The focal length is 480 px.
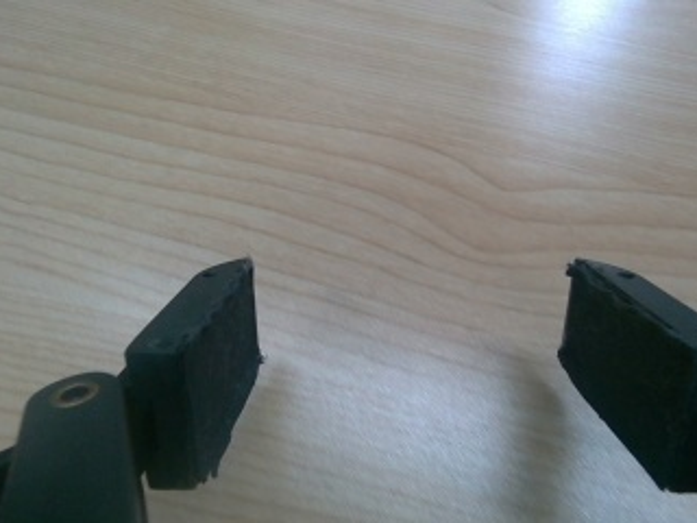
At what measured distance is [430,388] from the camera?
110mm

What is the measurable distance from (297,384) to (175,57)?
145 mm

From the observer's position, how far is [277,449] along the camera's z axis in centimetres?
10.4

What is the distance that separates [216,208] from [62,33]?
4.98 inches

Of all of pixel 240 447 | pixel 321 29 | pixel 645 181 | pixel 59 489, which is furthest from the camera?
pixel 321 29

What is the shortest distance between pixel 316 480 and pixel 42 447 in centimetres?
5.9

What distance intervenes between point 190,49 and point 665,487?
204 millimetres

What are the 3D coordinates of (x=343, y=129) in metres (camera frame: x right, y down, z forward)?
(-0.002, -0.045, 0.162)

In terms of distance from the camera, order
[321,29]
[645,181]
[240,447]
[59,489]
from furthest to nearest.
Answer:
[321,29]
[645,181]
[240,447]
[59,489]

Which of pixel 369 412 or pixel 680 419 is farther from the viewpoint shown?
pixel 369 412

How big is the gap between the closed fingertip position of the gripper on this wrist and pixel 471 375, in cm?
2.6

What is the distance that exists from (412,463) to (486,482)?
1.6 centimetres

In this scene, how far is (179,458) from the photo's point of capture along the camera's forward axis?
2.64 inches

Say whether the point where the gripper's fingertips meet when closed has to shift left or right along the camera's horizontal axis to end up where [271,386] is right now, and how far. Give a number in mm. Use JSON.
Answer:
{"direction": "left", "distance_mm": 32}

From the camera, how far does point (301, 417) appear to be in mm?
107

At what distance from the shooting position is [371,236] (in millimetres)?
136

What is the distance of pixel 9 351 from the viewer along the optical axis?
0.392 feet

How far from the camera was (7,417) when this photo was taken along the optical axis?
0.361 feet

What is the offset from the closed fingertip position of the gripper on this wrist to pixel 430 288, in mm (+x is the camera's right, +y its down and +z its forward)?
(8, 1, 13)

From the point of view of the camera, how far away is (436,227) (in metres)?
0.137

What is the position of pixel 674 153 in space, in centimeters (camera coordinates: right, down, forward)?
(10.8, -3.6, 15.1)

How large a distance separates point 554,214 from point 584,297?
2.32 inches

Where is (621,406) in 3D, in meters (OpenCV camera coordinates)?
(0.045, 0.024, 0.076)

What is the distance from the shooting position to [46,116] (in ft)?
0.560

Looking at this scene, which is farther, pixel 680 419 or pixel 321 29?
pixel 321 29

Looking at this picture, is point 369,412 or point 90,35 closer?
point 369,412

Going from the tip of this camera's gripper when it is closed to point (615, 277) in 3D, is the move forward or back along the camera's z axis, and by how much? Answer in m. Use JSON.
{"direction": "back", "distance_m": 0.030}
